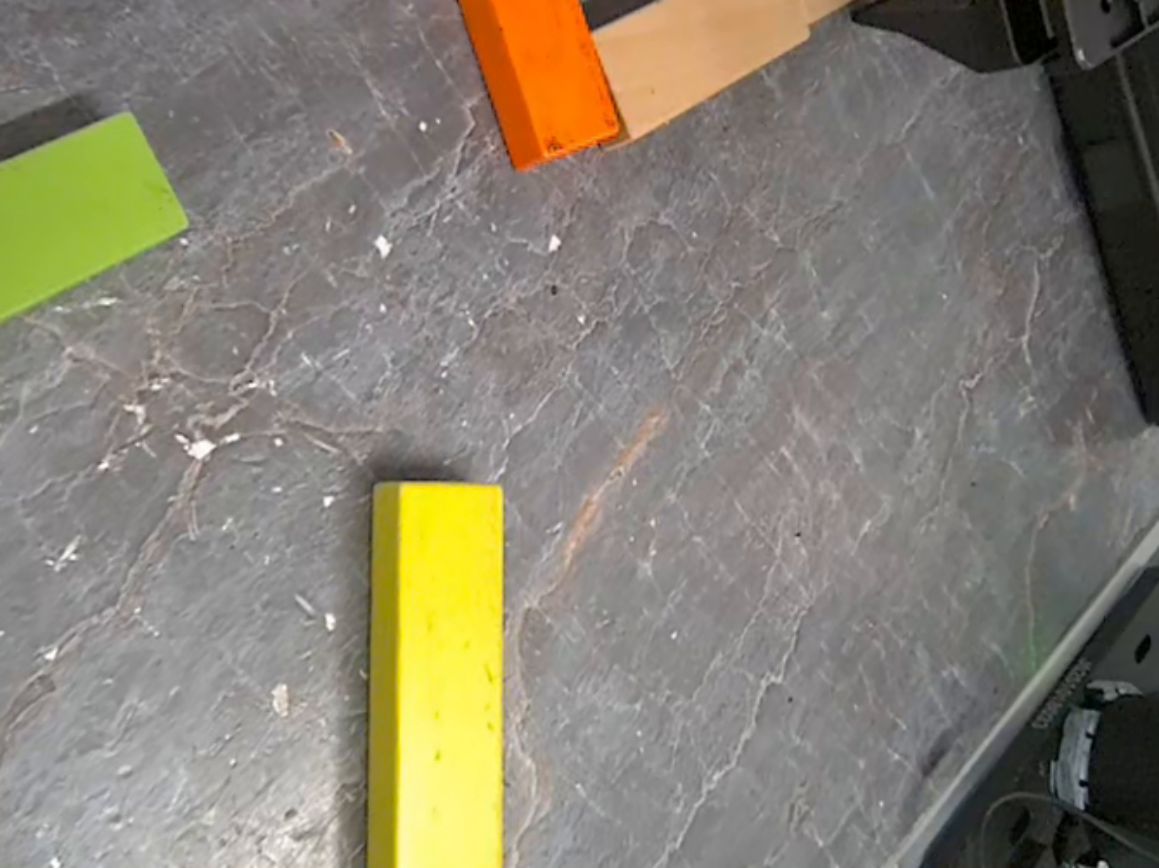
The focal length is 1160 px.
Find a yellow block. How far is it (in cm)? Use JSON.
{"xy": [440, 526], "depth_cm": 26.6}
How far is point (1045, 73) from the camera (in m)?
0.483
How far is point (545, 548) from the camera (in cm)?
30.0
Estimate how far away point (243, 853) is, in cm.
24.4
